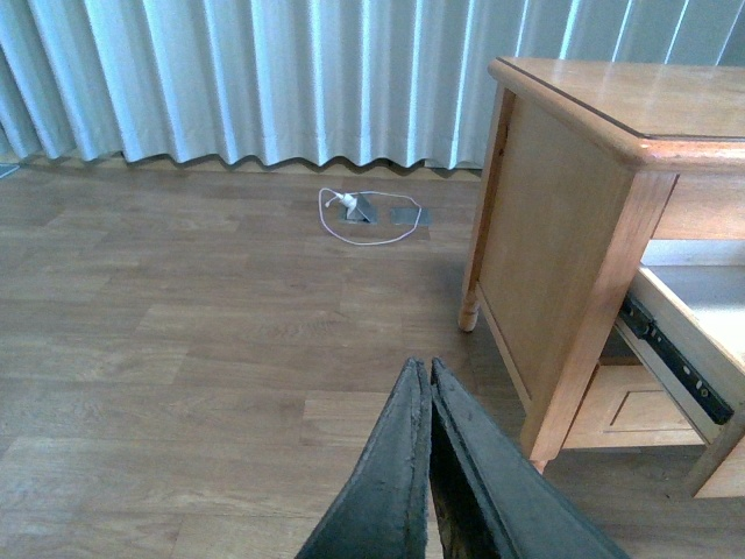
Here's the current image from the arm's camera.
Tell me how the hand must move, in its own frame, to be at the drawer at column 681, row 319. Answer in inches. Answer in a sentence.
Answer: It's 10.2 inches to the right, 6.1 inches down and 9.9 inches forward.
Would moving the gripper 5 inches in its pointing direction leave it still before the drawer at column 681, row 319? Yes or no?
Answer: Yes
